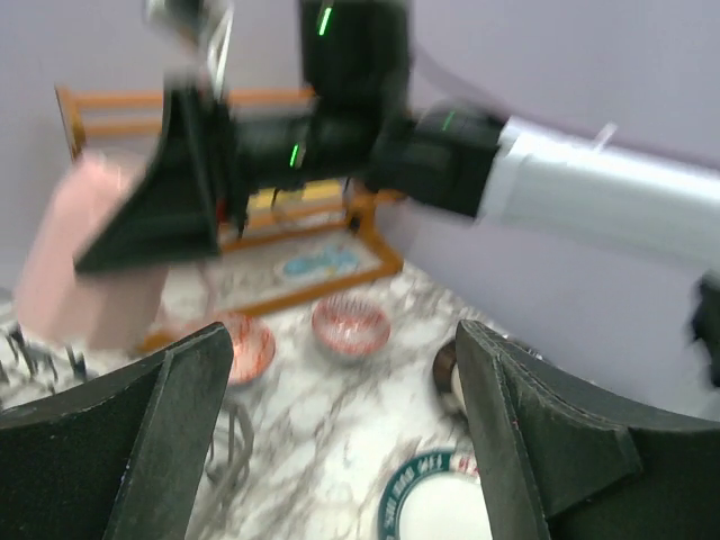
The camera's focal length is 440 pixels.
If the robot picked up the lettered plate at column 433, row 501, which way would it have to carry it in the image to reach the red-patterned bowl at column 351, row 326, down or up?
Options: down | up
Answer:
up
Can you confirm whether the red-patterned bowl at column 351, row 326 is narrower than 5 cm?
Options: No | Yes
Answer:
No
